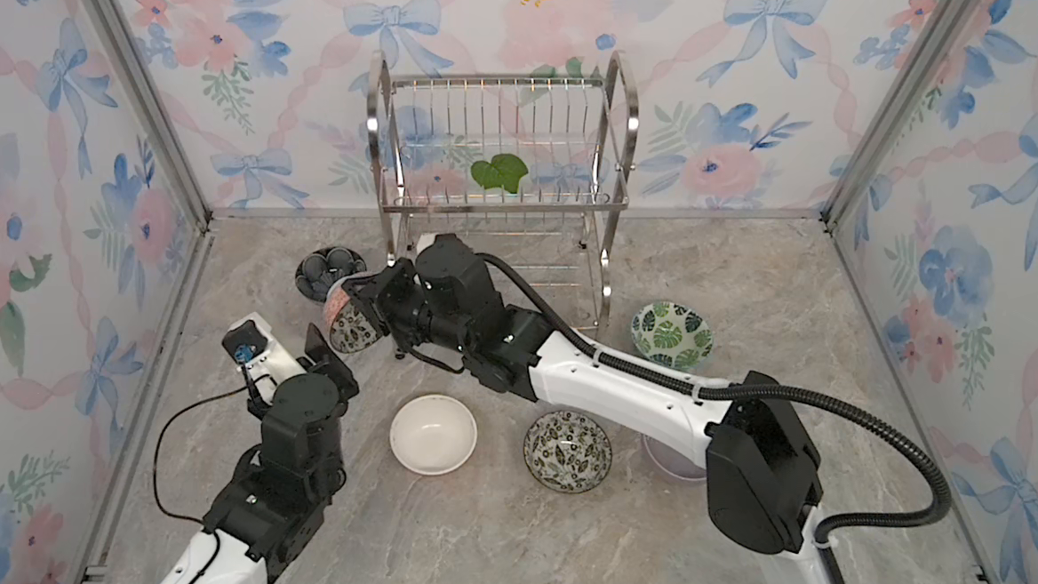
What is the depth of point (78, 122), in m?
0.91
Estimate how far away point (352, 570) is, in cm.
83.8
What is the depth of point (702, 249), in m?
1.19
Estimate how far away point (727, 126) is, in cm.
113.0
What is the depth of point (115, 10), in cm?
94.0
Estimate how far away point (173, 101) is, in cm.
108.6
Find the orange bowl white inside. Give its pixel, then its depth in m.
(434, 434), 0.931 m
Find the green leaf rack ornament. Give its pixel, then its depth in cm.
(504, 169), 90.3 cm
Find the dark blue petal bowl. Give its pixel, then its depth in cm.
(326, 263), 110.8 cm
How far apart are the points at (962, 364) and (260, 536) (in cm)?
95.8
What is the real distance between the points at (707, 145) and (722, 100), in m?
0.09
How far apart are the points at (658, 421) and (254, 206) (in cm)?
94.8
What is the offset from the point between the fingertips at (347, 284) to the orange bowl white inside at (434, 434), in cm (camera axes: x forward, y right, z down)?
12.1, 9.8, 21.1
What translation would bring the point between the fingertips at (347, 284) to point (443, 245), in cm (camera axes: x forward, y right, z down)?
-14.7, 12.6, -3.9
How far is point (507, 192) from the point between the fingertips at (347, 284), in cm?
24.2
